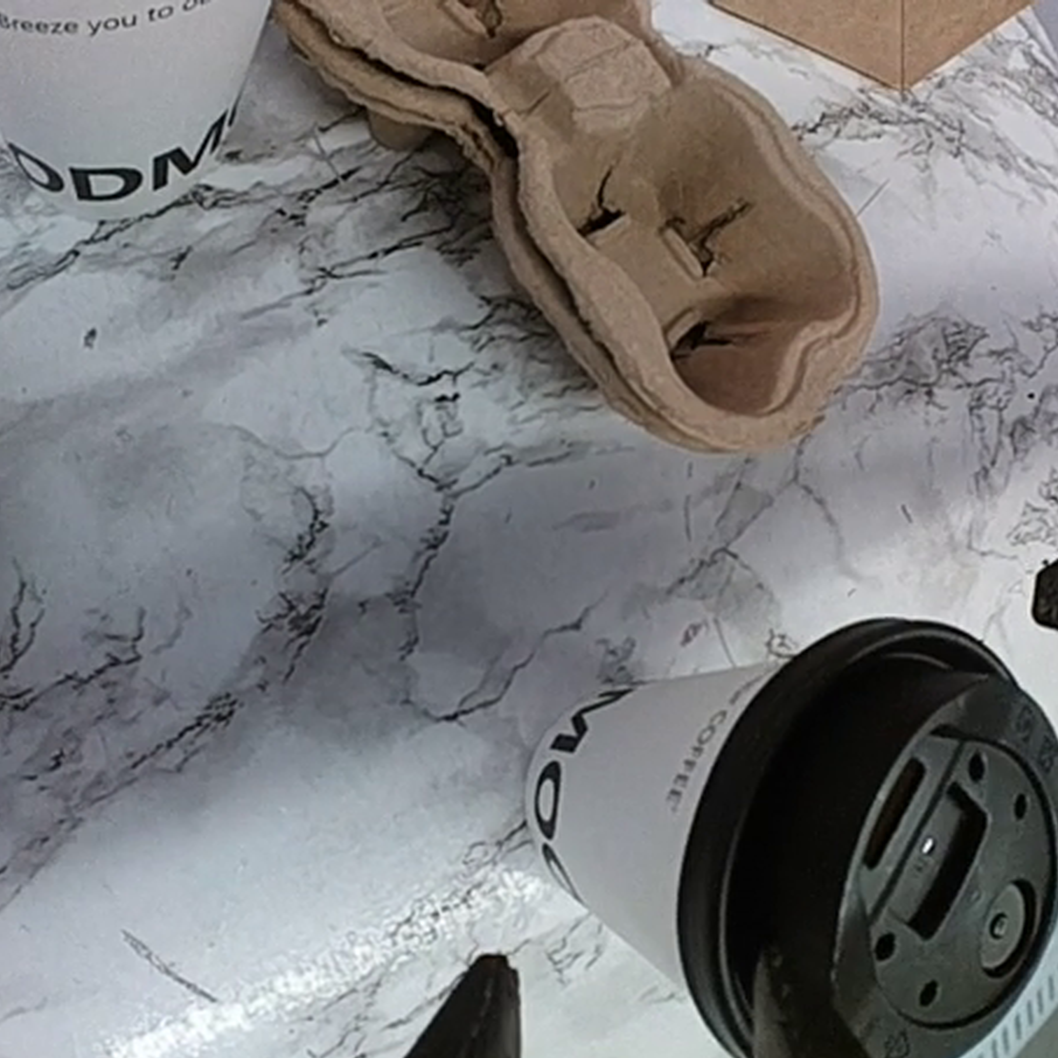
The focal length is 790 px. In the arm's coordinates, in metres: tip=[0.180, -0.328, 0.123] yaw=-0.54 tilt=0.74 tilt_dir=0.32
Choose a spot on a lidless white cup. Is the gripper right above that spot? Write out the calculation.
Lidless white cup: at (113, 94)
Spot straight below the gripper: (412, 825)
Gap right in the picture: about -0.084 m
Gap up in the picture: about 0.150 m
Picture right, in the arm's axes = (cos(yaw), sin(yaw)) = (cos(-0.54), sin(-0.54)) = (0.858, -0.514)
Picture up, in the arm's axes = (-sin(yaw), cos(yaw)) = (0.514, 0.858)
Move = gap right * picture right + gap up * picture up = -0.084 * (0.858, -0.514) + 0.150 * (0.514, 0.858) = (0.005, 0.172) m
Goal = tip + move = (0.180, -0.328) + (0.005, 0.172) = (0.185, -0.156) m
Length of the move = sqrt(0.005^2 + 0.172^2) = 0.172 m
Lined up (within 0.02 m)? 0.172 >= 0.02, so no
